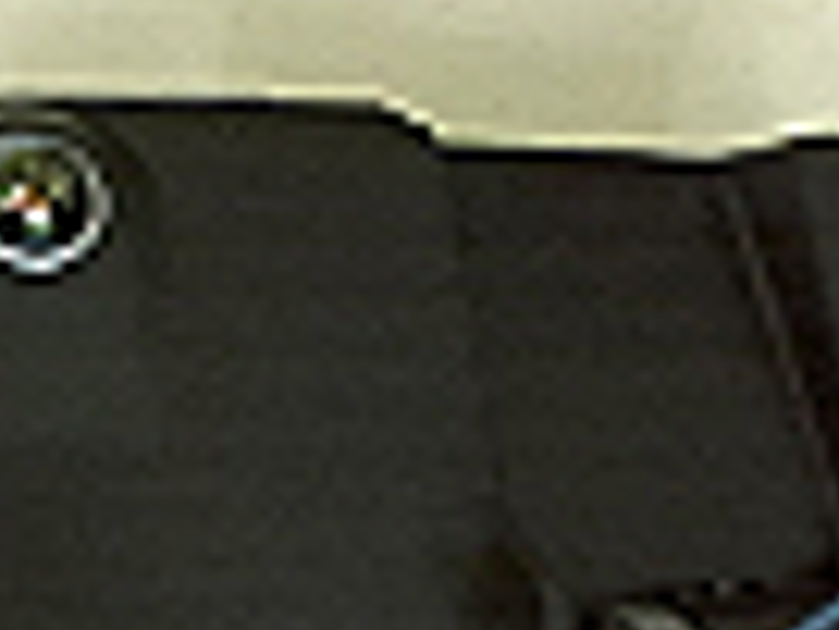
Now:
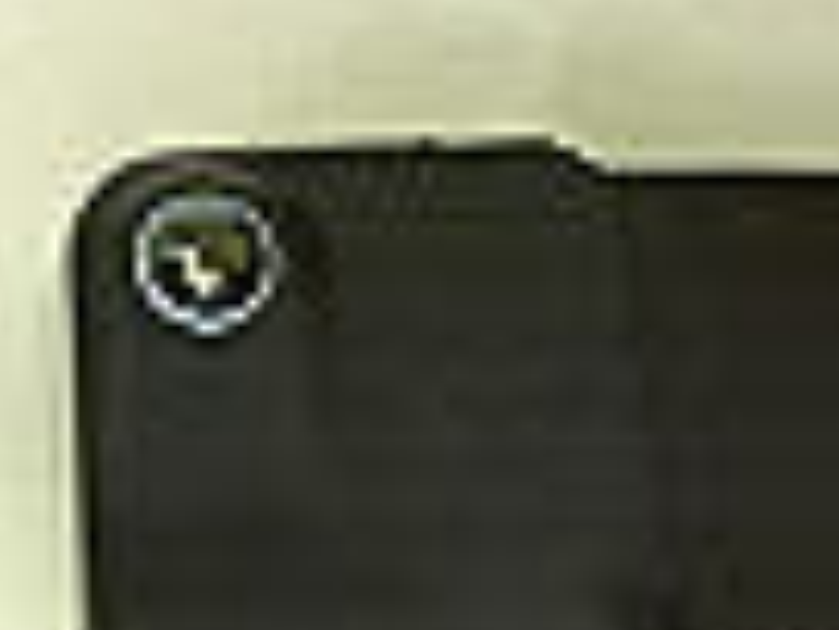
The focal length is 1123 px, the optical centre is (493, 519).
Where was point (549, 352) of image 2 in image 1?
[382, 300]
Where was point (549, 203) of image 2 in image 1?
[380, 164]
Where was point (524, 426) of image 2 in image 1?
[358, 370]
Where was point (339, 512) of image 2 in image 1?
[171, 450]
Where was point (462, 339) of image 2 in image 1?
[296, 286]
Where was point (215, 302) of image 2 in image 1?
[42, 241]
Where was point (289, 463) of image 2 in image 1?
[120, 401]
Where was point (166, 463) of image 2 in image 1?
out of view
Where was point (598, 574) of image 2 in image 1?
[432, 510]
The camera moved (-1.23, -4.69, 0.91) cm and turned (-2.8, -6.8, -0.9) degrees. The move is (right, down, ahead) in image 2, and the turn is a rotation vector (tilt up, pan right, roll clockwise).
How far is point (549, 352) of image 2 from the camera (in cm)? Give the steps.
Same point in image 1: (382, 300)
Lens distortion: small
With the camera's turn undone = (382, 300) rotated by (2.8, 6.8, 0.9) degrees = (519, 243)
Parallax in y = 243 − 352 = -109 px
Pixels from centre = 243 − 519 = -276 px
Depth = (focal length × move down − pixels from centre × move ahead) ÷ parallax = (1123 × (-4.69) − (-276) × 0.91) ÷ (-109) = (-5266.87 − (-251.16)) ÷ (-109) = -5015.71 ÷ (-109) = 46.0 cm
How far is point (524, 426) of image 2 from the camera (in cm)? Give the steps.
Same point in image 1: (358, 370)
Lens distortion: small
With the camera's turn undone = (358, 370) rotated by (2.8, 6.8, 0.9) degrees = (494, 314)
Parallax in y = 314 − 426 = -112 px
Pixels from centre = 314 − 519 = -205 px
Depth = (focal length × move down − pixels from centre × move ahead) ÷ parallax = (1123 × (-4.69) − (-205) × 0.91) ÷ (-112) = (-5266.87 − (-186.55)) ÷ (-112) = -5080.32 ÷ (-112) = 45.4 cm
